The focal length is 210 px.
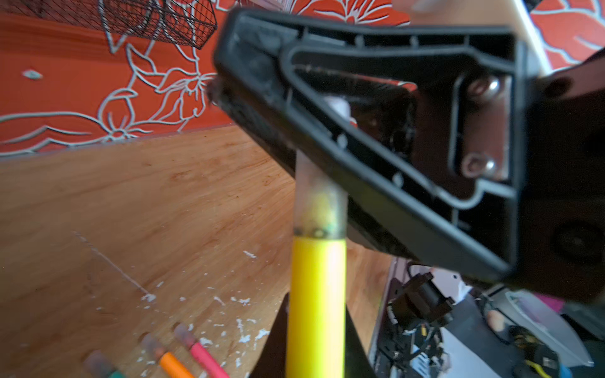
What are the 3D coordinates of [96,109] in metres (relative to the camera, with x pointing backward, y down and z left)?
(-0.473, -0.152, 0.472)

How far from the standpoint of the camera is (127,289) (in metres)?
0.324

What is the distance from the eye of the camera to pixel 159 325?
0.310m

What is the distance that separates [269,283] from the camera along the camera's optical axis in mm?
424

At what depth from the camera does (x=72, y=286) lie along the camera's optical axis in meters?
0.299

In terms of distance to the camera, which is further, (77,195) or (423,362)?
(423,362)

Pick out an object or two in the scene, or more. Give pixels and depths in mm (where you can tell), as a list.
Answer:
- clear cap (320, 202)
- pen (315, 271): 51 mm

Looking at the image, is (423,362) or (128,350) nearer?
(128,350)

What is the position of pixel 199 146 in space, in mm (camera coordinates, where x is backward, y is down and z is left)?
(-638, -101, 324)

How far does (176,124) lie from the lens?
65.4 cm

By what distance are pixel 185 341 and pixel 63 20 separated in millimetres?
540

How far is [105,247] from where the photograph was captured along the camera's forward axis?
35.0 cm

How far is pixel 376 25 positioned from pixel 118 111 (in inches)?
26.36

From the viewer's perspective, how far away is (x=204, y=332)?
0.326m

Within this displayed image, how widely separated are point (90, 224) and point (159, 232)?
0.102 meters

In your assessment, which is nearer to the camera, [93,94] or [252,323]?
[252,323]

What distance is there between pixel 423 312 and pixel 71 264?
597 mm

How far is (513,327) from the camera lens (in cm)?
61.6
